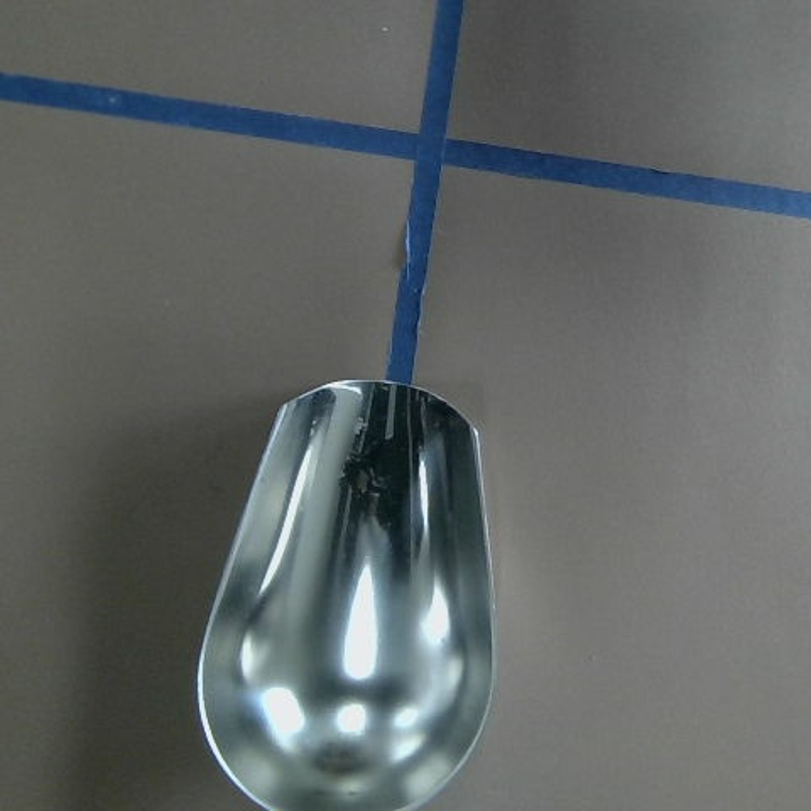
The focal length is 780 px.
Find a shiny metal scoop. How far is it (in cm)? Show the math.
Pixel: (348, 654)
Endpoints: (218, 596), (490, 596)
Size in the image = 490 - 218 = 272 px
Real size ≈ 9.4 cm
Distance = focal length × real size / size in the image = 780 × 9.4 / 272 = 27.0 cm
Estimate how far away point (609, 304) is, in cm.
30.3
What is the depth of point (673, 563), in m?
0.307
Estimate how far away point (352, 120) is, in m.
0.295
